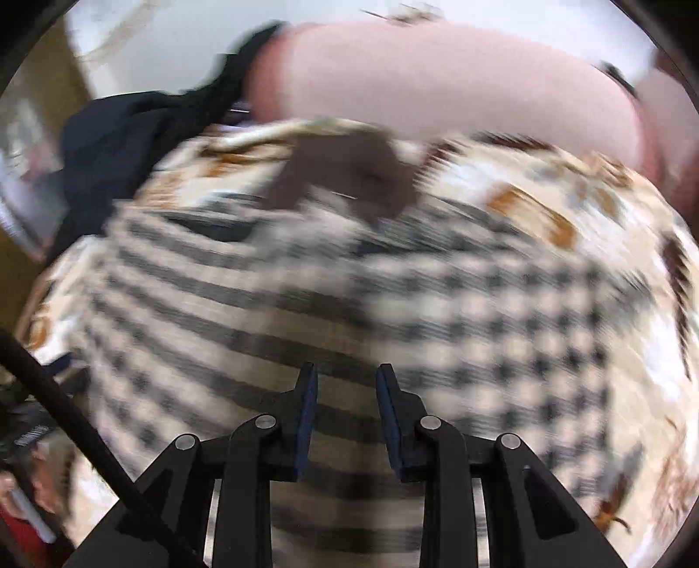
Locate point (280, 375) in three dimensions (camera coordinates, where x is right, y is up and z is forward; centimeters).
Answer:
(-3.8, -4.5, 15.1)

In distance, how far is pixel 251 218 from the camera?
23.2 cm

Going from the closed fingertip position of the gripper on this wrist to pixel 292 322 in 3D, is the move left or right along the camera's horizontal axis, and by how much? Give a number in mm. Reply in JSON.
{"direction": "left", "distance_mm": 35}

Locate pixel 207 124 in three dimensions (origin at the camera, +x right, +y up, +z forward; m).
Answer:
(-0.253, 0.321, 0.367)

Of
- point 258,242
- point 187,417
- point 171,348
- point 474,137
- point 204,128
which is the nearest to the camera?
point 187,417

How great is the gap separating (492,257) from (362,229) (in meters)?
0.10

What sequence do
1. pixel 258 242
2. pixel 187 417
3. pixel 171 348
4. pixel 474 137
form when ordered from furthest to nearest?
1. pixel 474 137
2. pixel 258 242
3. pixel 171 348
4. pixel 187 417

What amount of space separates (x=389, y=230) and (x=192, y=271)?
17.1cm

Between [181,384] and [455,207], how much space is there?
27.2 centimetres

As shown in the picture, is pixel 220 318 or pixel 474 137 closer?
pixel 220 318

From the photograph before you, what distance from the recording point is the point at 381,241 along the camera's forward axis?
200 mm

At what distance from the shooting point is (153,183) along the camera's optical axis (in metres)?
0.35

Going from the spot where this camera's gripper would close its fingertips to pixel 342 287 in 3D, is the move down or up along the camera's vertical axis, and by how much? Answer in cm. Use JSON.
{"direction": "up", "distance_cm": 4.4}

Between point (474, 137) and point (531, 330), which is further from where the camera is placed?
point (474, 137)

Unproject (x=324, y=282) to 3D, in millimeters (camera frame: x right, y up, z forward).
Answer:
(-14, 11, 182)

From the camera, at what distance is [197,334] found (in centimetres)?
17.1

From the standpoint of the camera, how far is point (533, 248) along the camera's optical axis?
0.17 meters

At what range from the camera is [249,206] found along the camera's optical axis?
247 millimetres

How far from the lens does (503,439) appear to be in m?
0.06

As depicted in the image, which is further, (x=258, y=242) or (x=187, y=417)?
(x=258, y=242)

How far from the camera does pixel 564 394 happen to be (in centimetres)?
12.1

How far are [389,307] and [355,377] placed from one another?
0.162 ft

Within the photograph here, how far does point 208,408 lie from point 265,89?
0.48 meters

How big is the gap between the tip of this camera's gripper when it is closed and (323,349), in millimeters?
33

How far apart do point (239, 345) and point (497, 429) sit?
169 mm

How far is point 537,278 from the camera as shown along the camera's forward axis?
0.16 meters

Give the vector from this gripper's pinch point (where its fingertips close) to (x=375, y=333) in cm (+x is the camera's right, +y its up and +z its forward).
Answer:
(1.7, 1.6, 3.2)
